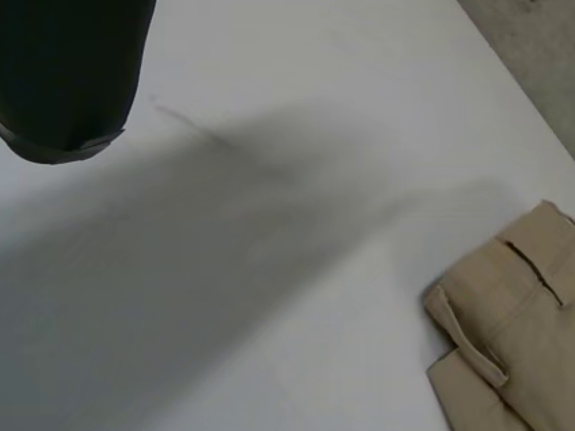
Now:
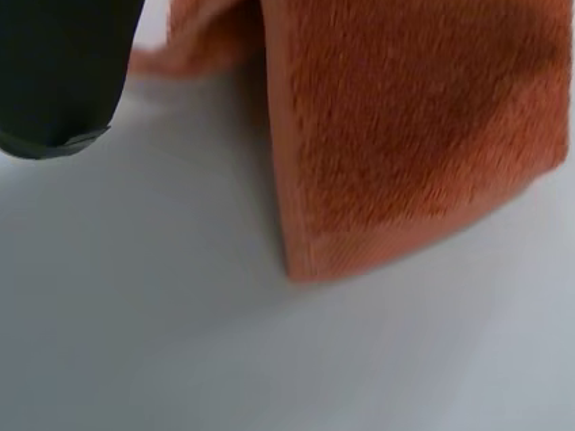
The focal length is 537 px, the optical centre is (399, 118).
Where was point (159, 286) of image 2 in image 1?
out of view
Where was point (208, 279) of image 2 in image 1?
out of view
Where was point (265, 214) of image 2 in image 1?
out of view
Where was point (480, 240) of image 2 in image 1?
[175, 412]
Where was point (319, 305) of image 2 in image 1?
out of view
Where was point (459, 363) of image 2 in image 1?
out of view
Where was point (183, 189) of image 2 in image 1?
out of view
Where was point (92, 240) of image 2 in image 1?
out of view
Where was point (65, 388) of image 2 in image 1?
out of view
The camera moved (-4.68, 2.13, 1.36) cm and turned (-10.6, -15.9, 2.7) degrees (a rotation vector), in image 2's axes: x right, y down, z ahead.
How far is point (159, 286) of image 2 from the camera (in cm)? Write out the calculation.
Match in image 1: out of view, so can't triangulate
Estimated depth: about 13.6 cm
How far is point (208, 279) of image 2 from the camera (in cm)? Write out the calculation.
Match in image 1: out of view, so can't triangulate
Estimated depth: about 14.2 cm
